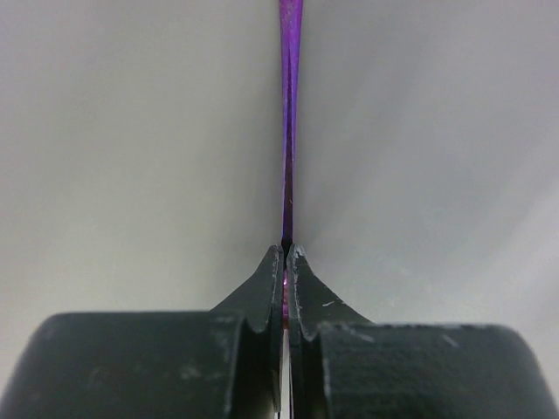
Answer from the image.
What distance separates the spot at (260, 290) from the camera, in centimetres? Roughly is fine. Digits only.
9
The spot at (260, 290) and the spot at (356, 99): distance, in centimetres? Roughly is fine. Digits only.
8
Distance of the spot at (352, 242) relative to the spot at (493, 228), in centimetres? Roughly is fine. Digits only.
6
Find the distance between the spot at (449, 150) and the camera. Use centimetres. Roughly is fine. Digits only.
14
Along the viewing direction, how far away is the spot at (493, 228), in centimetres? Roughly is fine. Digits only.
14
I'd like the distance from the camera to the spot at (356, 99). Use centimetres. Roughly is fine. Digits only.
13
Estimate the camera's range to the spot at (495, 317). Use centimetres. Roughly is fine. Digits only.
15
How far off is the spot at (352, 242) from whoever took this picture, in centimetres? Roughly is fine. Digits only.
15
